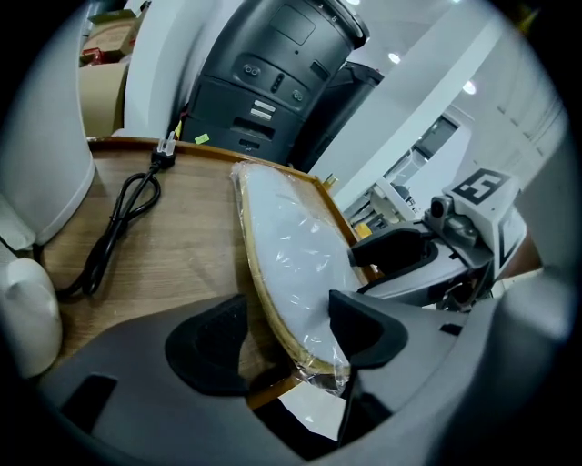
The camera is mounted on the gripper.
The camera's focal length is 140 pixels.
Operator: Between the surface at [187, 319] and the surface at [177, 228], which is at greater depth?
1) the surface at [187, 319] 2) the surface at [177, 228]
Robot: 2)
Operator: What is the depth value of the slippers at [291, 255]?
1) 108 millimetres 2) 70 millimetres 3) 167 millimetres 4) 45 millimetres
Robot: 1)
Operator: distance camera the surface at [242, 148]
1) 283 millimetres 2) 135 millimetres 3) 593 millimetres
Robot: 3)
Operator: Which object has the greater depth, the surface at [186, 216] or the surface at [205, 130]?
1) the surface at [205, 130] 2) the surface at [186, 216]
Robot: 1)
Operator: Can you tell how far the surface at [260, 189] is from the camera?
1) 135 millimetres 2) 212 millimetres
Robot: 1)
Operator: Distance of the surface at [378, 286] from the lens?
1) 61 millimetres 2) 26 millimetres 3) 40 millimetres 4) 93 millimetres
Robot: 4)
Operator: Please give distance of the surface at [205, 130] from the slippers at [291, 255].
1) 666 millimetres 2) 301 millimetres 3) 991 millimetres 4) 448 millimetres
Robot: 1)
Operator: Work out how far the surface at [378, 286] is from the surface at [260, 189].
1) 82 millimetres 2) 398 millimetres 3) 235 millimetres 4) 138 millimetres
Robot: 4)
